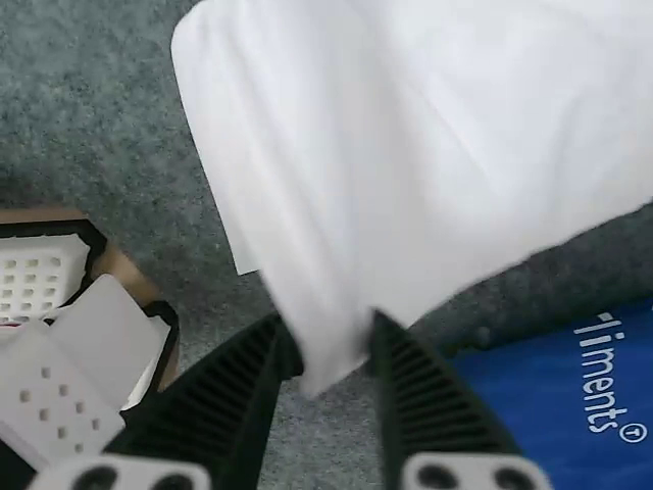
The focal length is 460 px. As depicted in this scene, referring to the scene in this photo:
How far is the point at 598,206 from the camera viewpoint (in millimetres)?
194

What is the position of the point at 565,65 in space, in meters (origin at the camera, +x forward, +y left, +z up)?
(0.172, -0.085, 0.067)

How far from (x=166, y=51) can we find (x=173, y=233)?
0.08 meters

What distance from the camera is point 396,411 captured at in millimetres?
91

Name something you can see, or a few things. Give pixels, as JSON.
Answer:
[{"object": "white shirt", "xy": [408, 153]}]

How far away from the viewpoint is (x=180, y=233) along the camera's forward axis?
0.22 m

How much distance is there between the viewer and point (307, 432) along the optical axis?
0.27m

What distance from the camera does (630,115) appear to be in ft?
0.58

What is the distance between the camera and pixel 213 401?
0.09m

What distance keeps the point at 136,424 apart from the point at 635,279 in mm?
215

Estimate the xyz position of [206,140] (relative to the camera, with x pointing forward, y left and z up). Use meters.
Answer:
(0.191, 0.054, 0.044)

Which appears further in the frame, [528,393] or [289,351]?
[528,393]

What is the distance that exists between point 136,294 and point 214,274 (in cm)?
4.5

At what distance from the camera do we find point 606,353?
0.671ft

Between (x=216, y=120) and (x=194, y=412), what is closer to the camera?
(x=194, y=412)

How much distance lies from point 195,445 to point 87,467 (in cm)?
1.8

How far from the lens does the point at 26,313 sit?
22.2 centimetres

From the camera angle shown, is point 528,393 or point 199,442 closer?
point 199,442
